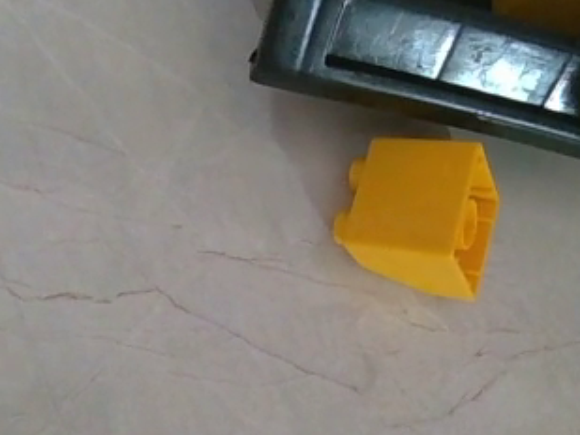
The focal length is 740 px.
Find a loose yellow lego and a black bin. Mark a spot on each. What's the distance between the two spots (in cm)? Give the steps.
Loose yellow lego: at (419, 214), depth: about 18.2 cm
Black bin: at (485, 53), depth: about 17.6 cm
Gap across the image: about 4.1 cm
Depth gap = 18.2 - 17.6 = 0.6 cm
Distance = sqrt(gap across the image^2 + depth gap^2) = sqrt(4.1^2 + 0.6^2) = 4.1 cm
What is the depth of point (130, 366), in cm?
18.2
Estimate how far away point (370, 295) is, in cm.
20.2
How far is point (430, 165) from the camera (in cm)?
18.5
